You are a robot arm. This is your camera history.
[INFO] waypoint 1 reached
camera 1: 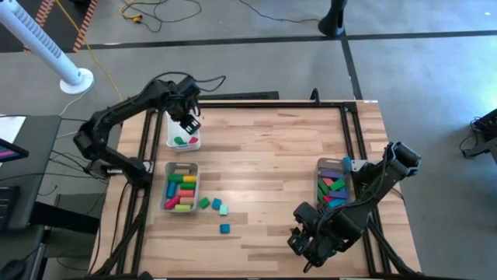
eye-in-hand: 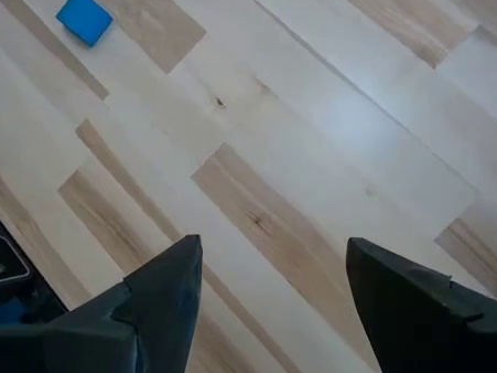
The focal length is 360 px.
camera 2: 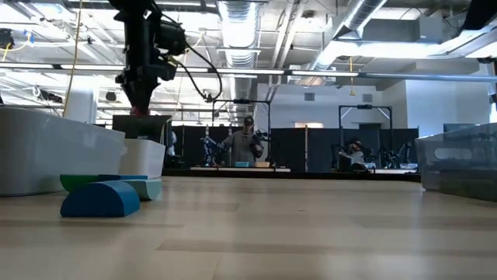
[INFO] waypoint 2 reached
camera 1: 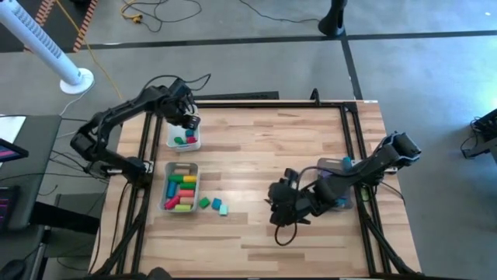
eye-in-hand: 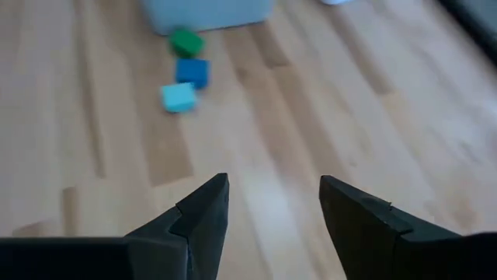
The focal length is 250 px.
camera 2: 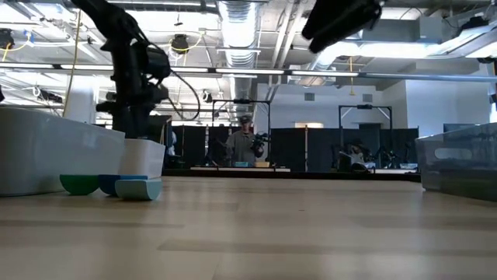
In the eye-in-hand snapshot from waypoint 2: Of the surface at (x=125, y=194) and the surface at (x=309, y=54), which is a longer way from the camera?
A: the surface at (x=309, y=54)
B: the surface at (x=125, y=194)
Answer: A
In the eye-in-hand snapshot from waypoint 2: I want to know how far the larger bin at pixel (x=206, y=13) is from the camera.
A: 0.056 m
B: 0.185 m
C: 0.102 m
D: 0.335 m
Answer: D
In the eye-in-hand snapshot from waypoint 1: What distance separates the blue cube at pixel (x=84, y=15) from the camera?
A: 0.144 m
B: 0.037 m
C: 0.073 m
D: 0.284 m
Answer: D
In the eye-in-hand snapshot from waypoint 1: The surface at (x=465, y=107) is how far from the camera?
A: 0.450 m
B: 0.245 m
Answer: B
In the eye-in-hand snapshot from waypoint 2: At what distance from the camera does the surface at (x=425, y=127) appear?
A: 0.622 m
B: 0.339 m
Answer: B
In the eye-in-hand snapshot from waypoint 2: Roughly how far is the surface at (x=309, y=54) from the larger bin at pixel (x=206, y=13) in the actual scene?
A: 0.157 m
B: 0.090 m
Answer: A
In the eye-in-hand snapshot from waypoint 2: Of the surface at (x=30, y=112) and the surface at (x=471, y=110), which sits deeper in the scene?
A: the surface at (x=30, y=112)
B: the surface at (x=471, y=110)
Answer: B
